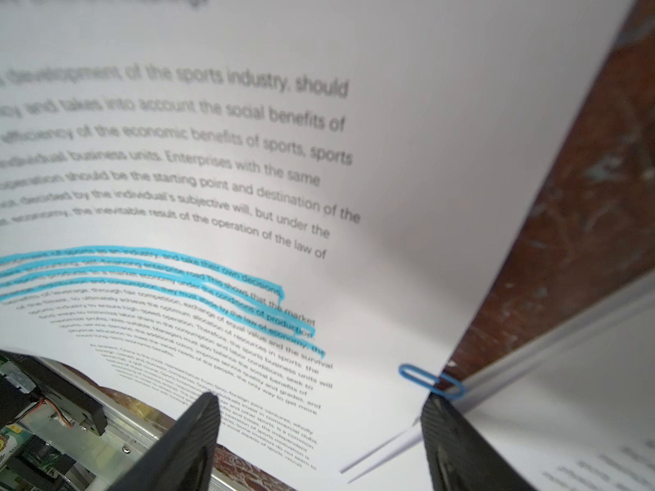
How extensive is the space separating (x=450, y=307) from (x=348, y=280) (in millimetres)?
27

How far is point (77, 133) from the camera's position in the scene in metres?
0.078

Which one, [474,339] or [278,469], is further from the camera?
[278,469]

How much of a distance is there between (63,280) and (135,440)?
8.85 inches

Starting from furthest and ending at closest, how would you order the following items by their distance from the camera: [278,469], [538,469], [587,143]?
[278,469] > [538,469] > [587,143]

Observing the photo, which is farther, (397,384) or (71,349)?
(71,349)

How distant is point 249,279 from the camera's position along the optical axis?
0.093 meters

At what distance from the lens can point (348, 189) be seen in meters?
0.066

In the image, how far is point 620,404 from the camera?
0.231 ft

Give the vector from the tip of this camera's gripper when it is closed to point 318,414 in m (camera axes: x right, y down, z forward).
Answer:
(-0.002, 0.018, 0.027)

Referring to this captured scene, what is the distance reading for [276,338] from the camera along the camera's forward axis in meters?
0.105

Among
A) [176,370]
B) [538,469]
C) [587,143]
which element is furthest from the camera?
[176,370]

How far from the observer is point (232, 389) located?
0.137 meters

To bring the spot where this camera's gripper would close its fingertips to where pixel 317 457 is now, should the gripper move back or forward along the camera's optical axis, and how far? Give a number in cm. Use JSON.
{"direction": "forward", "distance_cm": 4.9}

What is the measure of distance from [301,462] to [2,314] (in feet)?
0.700

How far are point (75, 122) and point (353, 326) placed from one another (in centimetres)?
9.9

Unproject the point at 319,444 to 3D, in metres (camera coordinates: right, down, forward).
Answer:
(-0.004, 0.091, 0.136)

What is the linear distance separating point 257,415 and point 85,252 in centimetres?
10.6

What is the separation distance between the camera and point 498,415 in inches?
3.39

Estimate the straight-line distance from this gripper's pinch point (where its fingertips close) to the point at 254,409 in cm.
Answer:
6.4

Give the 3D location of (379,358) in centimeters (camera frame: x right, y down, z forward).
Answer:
(1.7, 3.5, 9.1)

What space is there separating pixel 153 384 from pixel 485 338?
0.185 meters

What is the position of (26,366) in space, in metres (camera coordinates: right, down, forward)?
(-0.283, 0.106, 0.250)

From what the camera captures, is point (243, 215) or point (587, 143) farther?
point (243, 215)

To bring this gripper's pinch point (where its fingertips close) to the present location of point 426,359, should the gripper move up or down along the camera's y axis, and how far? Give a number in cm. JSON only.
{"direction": "up", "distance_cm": 1.9}

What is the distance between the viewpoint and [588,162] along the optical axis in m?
0.050

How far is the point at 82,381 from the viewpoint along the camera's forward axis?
23.3 cm
